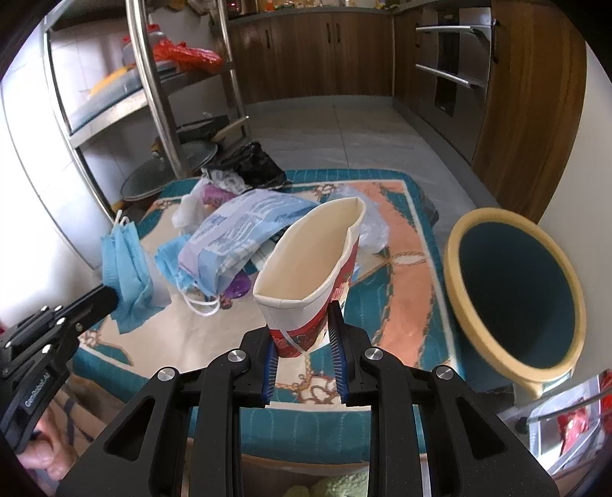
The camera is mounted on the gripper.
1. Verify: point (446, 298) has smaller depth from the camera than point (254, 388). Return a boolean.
False
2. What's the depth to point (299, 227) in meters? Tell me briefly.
Depth: 0.114 metres.
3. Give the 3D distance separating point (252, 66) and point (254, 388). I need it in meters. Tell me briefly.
Straight line: 1.776 metres.
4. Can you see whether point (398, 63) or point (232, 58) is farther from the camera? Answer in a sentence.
Point (398, 63) sits farther back.
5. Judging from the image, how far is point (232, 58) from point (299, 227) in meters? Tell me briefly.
Estimated: 0.935 metres.
